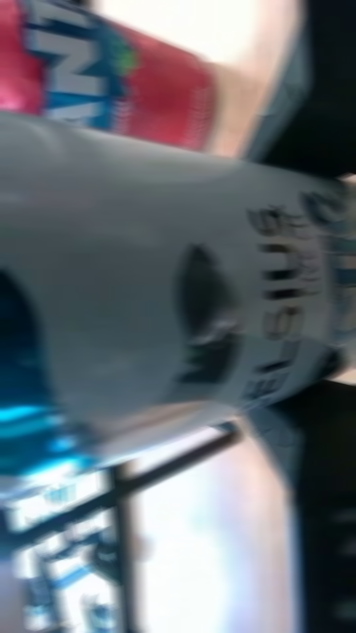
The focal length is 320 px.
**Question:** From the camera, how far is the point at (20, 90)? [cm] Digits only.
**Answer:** 13.9

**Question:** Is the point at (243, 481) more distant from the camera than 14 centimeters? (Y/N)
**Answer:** Y

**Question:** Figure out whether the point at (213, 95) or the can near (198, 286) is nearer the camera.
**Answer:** can near (198, 286)

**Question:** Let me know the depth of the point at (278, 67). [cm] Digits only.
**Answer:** 15.5

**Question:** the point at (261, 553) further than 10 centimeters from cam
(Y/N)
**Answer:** Y

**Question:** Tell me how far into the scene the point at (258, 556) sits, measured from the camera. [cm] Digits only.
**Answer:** 21.7

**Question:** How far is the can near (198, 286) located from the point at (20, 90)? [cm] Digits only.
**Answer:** 14.9

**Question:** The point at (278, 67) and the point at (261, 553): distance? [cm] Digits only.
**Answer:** 28.9

